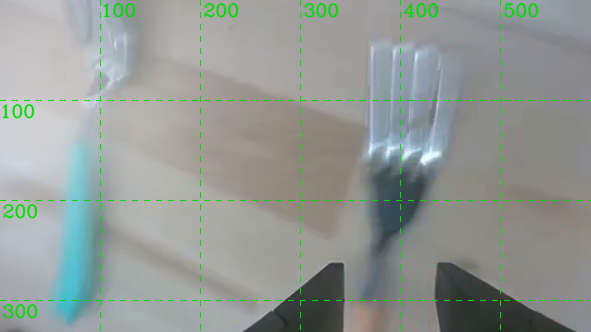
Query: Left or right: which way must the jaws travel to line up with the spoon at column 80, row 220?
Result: It's left for the spoon at column 80, row 220.
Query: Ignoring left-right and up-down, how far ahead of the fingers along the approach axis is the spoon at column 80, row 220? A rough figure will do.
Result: Roughly 84 millimeters ahead of the tips.
